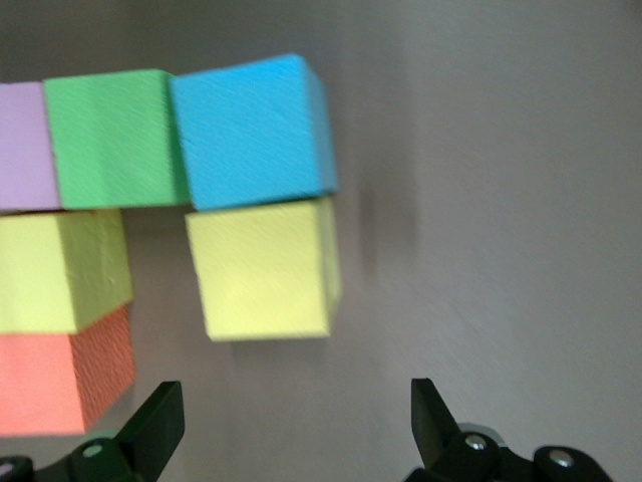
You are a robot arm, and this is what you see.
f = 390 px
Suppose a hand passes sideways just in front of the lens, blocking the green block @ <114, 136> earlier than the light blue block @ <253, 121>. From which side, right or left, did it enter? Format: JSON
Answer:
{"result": "left"}
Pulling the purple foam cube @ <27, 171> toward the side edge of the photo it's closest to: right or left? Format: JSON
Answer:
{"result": "left"}
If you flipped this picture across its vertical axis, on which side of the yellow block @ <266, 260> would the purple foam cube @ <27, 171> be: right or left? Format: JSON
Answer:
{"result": "right"}
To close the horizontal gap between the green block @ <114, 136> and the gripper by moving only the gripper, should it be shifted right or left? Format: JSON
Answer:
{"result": "left"}
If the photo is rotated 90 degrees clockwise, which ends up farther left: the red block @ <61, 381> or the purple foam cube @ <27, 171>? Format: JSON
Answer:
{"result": "the red block"}
